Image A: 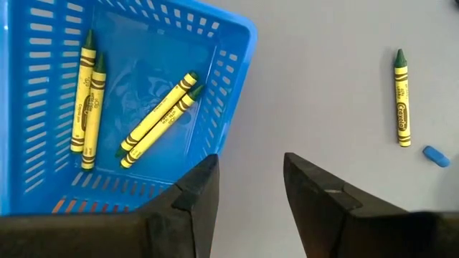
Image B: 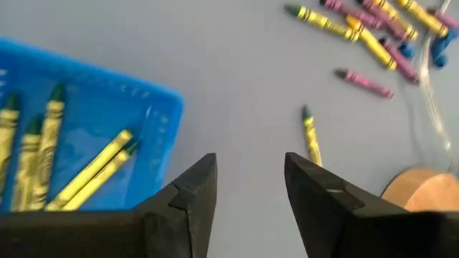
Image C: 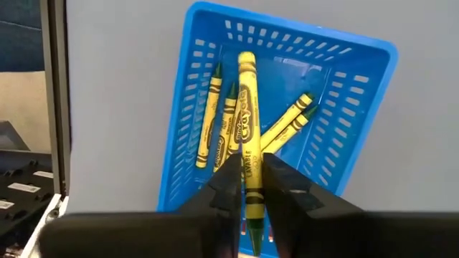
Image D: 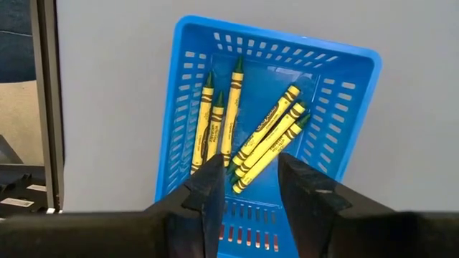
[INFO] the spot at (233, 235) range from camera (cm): 18
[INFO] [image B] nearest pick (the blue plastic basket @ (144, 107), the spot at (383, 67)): blue plastic basket @ (144, 107)
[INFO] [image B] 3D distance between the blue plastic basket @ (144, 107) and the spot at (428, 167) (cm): 40
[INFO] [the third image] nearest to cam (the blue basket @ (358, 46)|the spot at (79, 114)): blue basket @ (358, 46)
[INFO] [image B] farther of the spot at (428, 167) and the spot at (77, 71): spot at (428, 167)
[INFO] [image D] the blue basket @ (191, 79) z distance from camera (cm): 16
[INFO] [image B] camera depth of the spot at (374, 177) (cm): 30
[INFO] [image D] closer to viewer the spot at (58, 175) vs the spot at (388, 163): spot at (388, 163)
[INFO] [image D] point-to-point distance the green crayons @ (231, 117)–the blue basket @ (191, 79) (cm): 5
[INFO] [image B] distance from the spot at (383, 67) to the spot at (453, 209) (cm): 23
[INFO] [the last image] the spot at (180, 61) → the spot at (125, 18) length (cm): 9
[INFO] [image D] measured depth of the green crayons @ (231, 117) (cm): 18
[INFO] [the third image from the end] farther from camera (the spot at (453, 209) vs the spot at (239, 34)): spot at (453, 209)
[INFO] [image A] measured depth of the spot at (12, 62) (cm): 11
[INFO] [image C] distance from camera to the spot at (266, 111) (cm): 19
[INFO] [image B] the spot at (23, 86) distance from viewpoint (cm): 15
